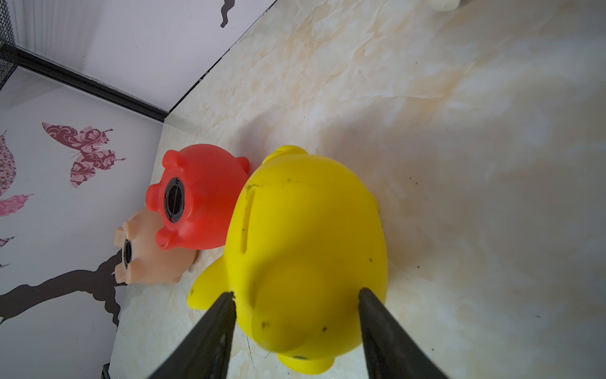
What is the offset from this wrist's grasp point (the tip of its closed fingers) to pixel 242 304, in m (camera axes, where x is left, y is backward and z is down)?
(0.025, -0.002, 0.001)

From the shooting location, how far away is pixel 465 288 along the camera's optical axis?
0.125 metres

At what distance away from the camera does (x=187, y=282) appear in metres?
0.364

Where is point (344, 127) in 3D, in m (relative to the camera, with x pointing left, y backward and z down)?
(-0.049, -0.210, -0.050)

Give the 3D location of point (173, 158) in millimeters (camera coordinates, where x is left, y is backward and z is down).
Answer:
(124, -215, -23)

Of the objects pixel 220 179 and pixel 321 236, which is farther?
pixel 220 179

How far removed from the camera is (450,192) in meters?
0.140

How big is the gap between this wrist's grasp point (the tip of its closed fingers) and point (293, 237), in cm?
2.7

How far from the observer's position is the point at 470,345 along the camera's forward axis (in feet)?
0.390

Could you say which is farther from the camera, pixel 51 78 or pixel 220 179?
pixel 51 78

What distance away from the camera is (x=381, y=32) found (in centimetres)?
20.5

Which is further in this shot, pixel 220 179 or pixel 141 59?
pixel 141 59

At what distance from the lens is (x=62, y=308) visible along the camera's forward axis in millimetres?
558

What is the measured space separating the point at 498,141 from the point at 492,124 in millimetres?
11

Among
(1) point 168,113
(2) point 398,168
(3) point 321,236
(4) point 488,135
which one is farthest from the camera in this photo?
(1) point 168,113

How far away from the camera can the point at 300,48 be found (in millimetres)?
290

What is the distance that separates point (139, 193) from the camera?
2.304ft

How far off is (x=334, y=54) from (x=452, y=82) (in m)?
0.132

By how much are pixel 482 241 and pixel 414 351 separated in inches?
3.82

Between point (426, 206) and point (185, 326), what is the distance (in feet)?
1.248

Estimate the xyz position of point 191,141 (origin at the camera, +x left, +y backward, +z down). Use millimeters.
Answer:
(244, -500, -88)

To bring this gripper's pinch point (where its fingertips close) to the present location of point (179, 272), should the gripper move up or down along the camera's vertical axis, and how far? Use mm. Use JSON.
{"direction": "down", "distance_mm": 77}

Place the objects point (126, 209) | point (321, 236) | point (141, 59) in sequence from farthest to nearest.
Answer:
point (126, 209) > point (141, 59) > point (321, 236)

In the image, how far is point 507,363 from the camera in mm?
108

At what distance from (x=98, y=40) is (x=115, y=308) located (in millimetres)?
681

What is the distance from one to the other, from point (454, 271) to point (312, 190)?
104 millimetres

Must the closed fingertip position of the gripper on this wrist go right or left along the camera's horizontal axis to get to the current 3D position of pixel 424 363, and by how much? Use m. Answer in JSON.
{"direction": "right", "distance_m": 0.036}
